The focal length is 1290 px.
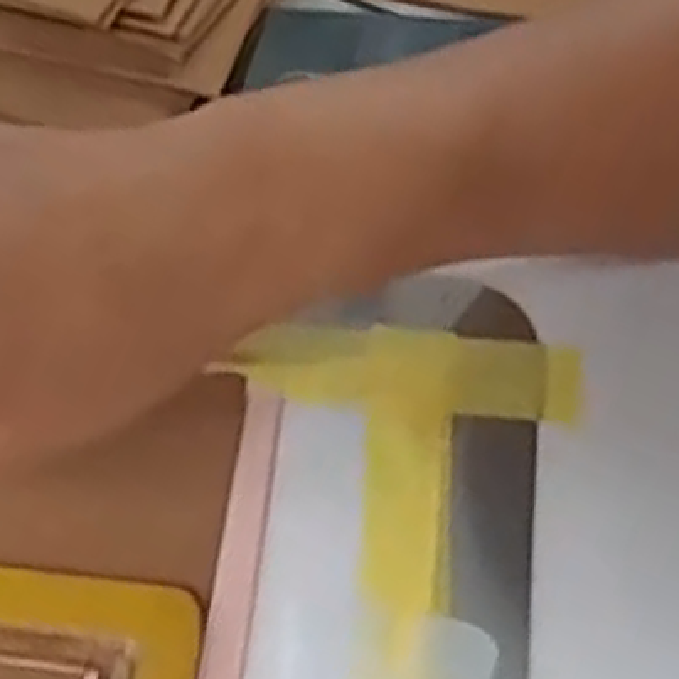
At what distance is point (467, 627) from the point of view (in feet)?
1.110

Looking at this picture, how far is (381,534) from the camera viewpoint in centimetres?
35.0

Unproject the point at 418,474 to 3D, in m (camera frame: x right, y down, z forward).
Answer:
(0.022, 0.037, 0.358)

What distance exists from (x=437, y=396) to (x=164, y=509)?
0.084 m

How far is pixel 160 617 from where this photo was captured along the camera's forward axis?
0.337 m

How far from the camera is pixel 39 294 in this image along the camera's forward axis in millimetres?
276

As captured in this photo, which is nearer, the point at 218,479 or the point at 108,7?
the point at 218,479

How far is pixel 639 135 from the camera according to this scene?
0.326m

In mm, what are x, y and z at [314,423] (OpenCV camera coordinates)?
(-7, 24, 364)

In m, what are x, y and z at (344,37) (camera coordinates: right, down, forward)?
(0.001, -0.105, 0.452)

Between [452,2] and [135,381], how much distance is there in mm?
231

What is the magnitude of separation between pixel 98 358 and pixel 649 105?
0.494 ft

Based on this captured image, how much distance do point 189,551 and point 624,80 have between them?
16.6 centimetres

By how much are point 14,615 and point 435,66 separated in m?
0.179

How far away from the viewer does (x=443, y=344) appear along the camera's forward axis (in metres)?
0.375

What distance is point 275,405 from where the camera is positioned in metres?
0.366

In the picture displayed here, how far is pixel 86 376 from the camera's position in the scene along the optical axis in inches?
11.09

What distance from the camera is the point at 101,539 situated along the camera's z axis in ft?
1.136

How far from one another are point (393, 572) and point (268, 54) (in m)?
0.200
